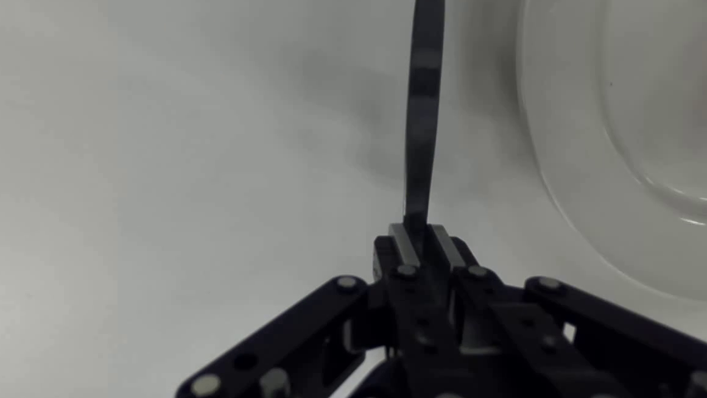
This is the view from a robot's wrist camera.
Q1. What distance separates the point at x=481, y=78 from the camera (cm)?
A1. The camera is 18.9 centimetres from the point at x=481, y=78.

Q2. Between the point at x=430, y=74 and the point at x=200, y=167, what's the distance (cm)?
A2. Estimated: 10.5 centimetres.

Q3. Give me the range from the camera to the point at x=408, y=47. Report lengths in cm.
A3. Looks like 18.1 centimetres.

